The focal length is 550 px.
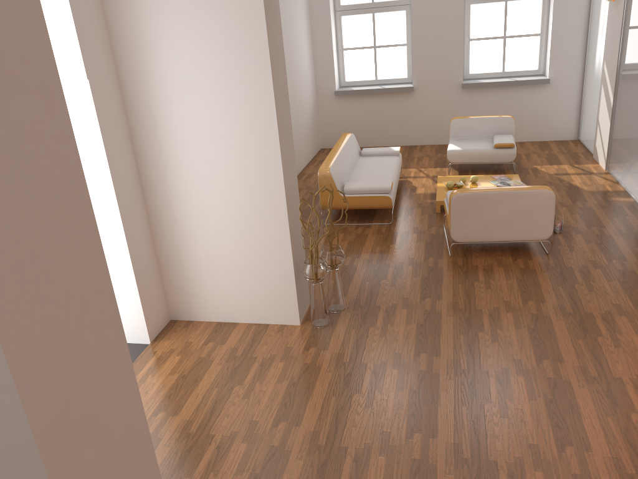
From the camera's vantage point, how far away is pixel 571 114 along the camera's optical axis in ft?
29.0

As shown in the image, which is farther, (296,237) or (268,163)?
(296,237)

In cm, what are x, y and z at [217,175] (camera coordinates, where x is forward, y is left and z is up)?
(401, 74, 46)

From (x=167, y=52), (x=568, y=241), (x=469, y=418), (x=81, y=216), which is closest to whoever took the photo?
(x=81, y=216)

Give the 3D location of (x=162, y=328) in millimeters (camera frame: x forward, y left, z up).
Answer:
(4483, 1271, -720)

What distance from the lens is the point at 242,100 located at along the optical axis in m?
3.75

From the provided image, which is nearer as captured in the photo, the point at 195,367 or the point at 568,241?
the point at 195,367

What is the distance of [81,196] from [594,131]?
7931 millimetres

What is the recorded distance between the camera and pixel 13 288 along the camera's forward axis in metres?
1.49

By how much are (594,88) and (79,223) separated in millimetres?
8109

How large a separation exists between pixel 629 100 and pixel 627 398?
4428 mm

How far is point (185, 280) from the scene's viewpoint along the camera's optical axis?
14.5 ft

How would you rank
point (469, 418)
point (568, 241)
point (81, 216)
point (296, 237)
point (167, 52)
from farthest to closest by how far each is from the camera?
point (568, 241) > point (296, 237) > point (167, 52) > point (469, 418) > point (81, 216)

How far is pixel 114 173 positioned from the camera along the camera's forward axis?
3.83 meters

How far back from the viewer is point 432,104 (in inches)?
364

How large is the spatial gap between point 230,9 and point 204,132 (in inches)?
32.9

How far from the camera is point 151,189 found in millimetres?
4168

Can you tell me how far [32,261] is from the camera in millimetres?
1561

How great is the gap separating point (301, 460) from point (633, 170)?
5267 millimetres

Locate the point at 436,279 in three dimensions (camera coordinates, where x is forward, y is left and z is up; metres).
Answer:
(4.88, -1.04, -0.35)

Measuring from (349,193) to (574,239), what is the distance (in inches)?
92.6

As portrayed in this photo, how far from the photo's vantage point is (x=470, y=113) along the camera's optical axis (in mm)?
9169
